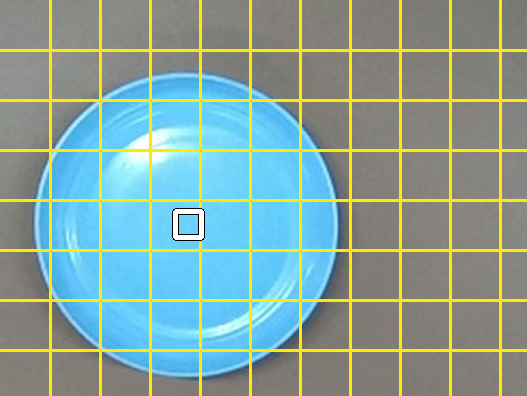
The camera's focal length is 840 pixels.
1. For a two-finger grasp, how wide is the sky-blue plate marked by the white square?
20.0 cm
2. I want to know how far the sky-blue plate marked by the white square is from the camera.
56.1 cm
